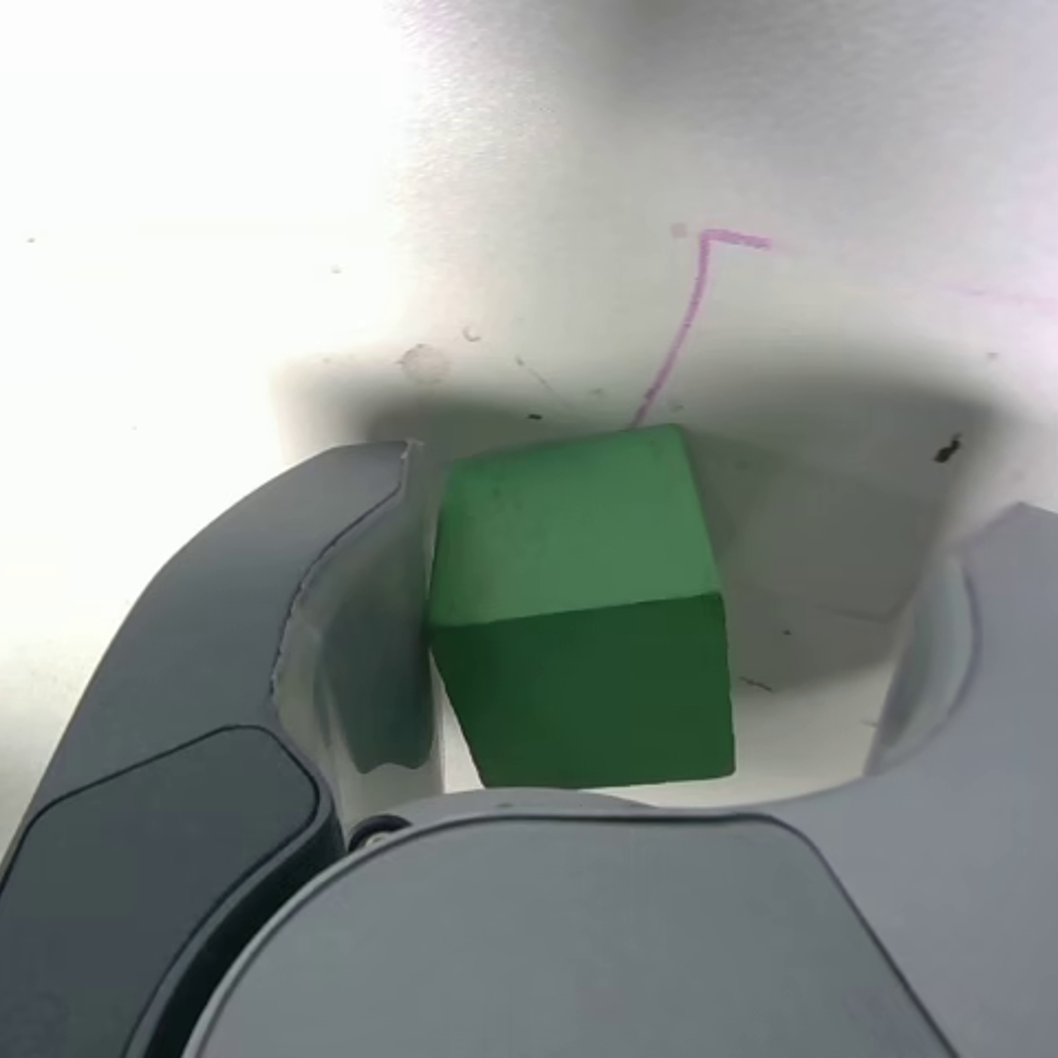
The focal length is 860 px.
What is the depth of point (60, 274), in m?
0.13
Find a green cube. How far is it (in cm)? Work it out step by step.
Position in the image: (578, 633)
Edge pixels: (430, 641), (720, 596)
Apparent span = sqrt((720 - 430)**2 + (641 - 596)**2) = 293 px
Actual span ~ 3.8 cm
Distance from the camera = focal length * actual span / apparent span = 860 * 3.8 / 293 = 11.2 cm
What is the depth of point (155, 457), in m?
0.15
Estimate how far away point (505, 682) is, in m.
0.12
